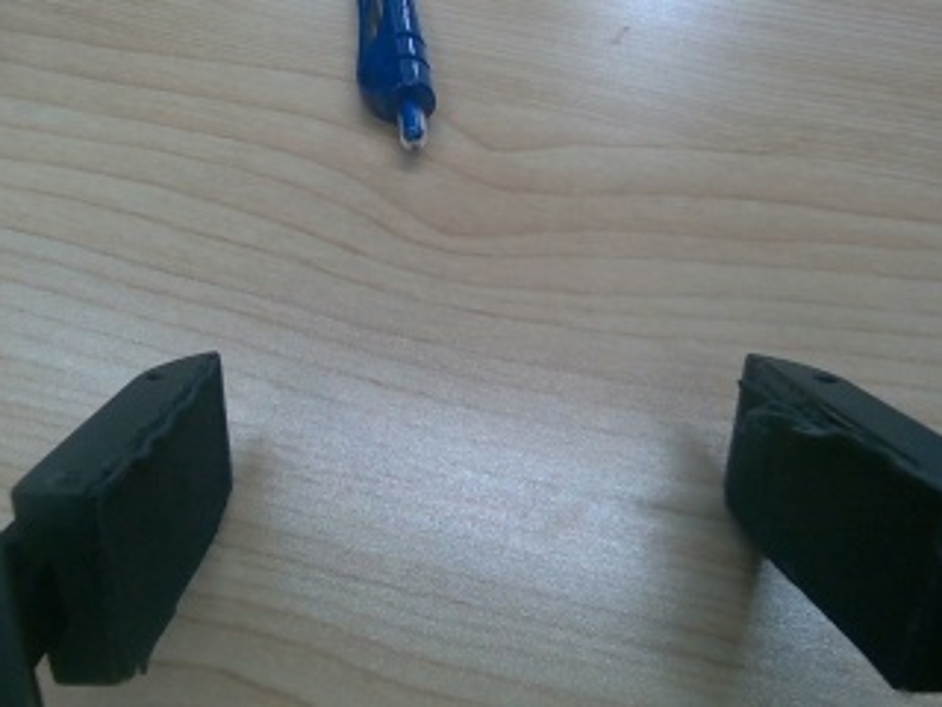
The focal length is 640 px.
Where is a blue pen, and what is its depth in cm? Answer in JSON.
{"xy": [395, 81], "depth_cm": 13.7}
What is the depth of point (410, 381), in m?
0.112
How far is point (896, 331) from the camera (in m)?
0.118
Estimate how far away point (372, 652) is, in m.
0.092
